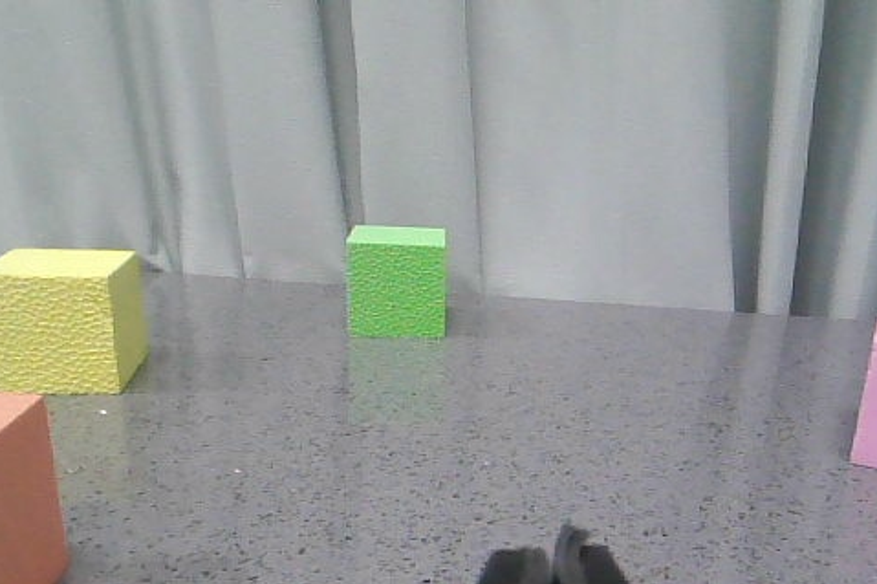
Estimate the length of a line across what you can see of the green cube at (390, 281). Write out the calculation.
True size ≈ 6.0 cm
Edges: (348, 281), (445, 281)
Size in the image = 445 - 348 = 97 px
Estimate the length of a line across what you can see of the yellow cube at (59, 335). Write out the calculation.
True size ≈ 7.6 cm
Edges: (59, 249), (59, 392)
Size in the image = 392 - 249 = 143 px
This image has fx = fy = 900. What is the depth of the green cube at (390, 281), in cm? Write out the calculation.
Depth = focal length * true size / size in the image = 900 * 6.0 / 97 = 55.7 cm
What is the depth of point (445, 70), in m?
0.634
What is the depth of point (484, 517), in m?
0.350
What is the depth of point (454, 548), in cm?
32.7
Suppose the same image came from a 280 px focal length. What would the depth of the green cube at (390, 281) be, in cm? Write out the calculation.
Depth = focal length * true size / size in the image = 280 * 6.0 / 97 = 17.3 cm
